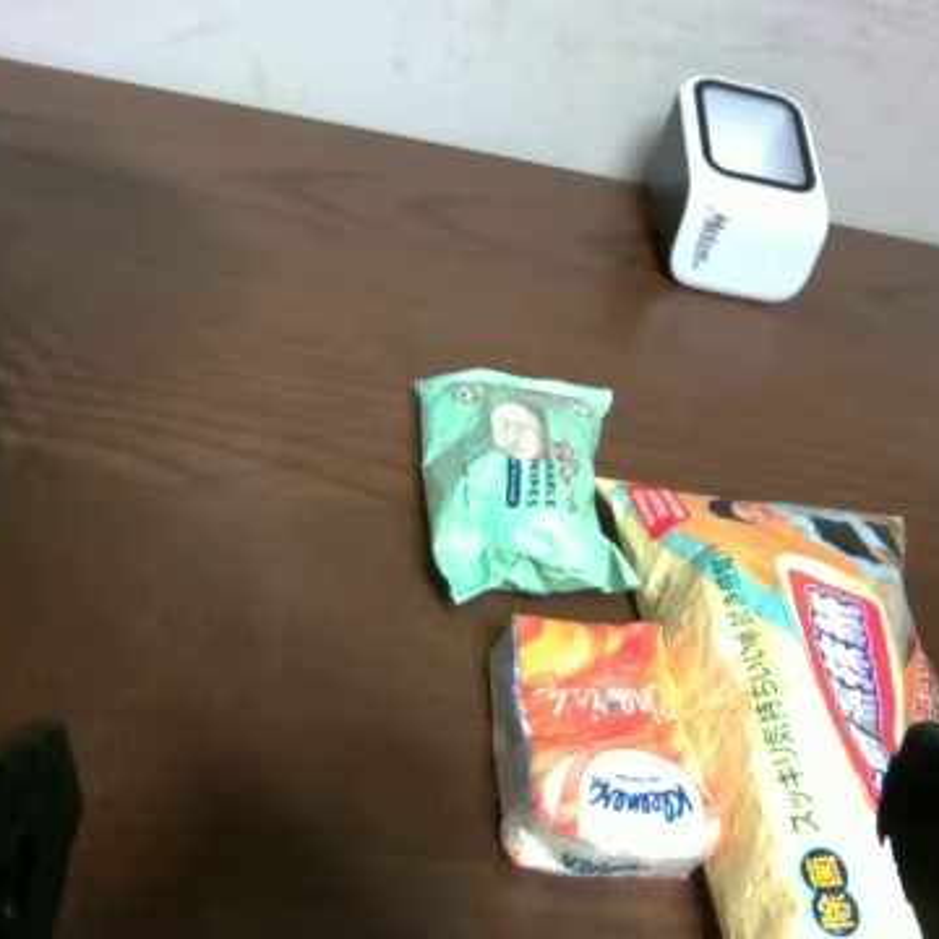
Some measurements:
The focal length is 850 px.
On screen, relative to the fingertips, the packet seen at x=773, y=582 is higher.
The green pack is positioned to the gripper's right.
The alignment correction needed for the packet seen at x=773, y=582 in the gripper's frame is 9.3 cm to the right and 7.5 cm down.
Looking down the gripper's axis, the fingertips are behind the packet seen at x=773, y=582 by 15.0 cm.
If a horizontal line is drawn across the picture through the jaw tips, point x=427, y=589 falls above it.
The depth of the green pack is 31.7 cm.
